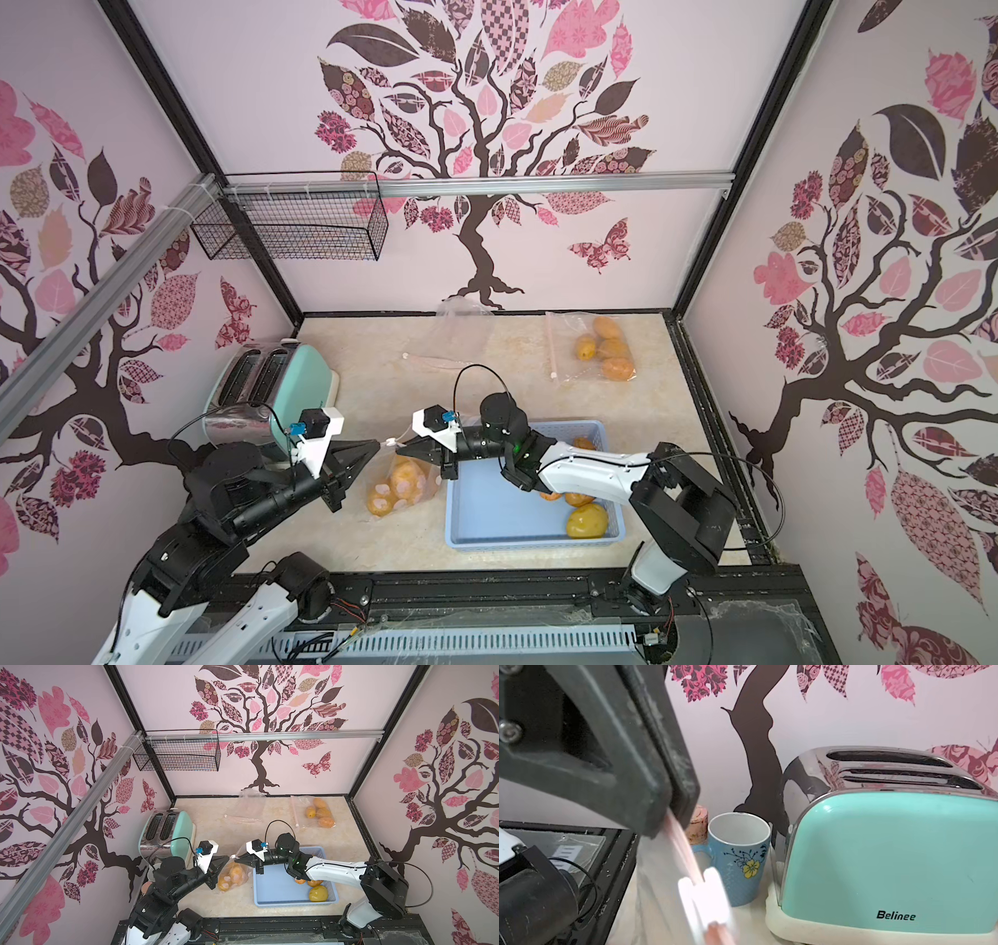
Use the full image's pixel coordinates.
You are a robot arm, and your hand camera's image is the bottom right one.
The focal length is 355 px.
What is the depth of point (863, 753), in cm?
45.6
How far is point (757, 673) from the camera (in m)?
0.521
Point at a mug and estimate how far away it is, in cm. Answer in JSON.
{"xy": [738, 858], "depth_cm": 44.0}
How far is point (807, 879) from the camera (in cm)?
39.9
